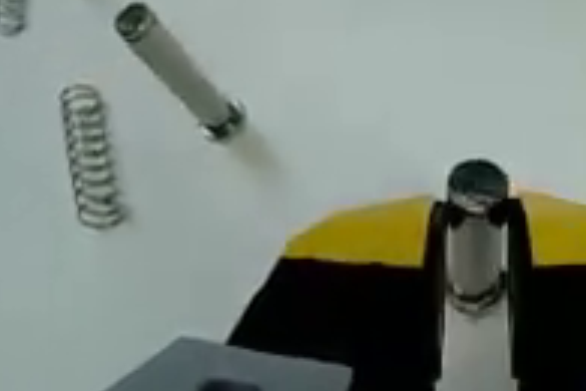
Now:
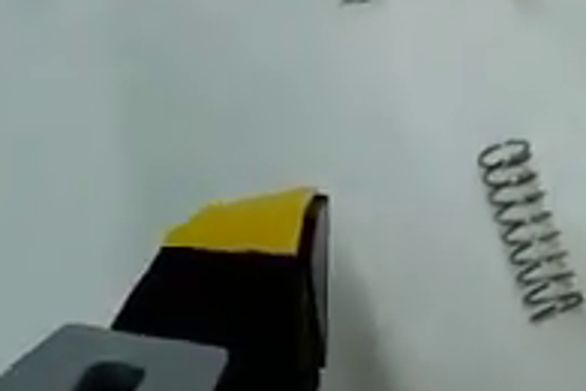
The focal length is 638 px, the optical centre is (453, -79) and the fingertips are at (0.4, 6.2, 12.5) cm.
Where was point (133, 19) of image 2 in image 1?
out of view
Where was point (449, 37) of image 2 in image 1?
[195, 229]
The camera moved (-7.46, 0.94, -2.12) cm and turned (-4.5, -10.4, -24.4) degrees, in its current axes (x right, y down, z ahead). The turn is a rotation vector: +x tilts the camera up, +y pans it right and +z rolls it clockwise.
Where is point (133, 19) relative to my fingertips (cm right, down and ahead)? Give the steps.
Match in image 1: out of view, so can't triangulate
Depth ≈ 20.8 cm
Right of the camera ≈ -11.6 cm
Down from the camera ≈ 3.6 cm
From the fingertips = (right, down, depth) - fingertips = (-11.6, 3.6, 20.8) - (0.4, 6.2, 12.5) = (-12.0, -2.6, 8.3) cm
Between the fingers? no
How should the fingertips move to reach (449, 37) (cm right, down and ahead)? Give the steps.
Match in image 1: (195, 229)
Lens distortion: too large to triangulate
Depth ≈ 20.7 cm
Right of the camera = (x - centre x) · depth / focal length = (449 - 453) · 20.7 / 638 = -0.1 cm
Down from the camera = (y - centre y) · depth / focal length = (37 - (-79)) · 20.7 / 638 = 3.8 cm
From the fingertips = (right, down, depth) - fingertips = (-0.1, 3.8, 20.7) - (0.4, 6.2, 12.5) = (-0.5, -2.4, 8.2) cm
Between the fingers? no
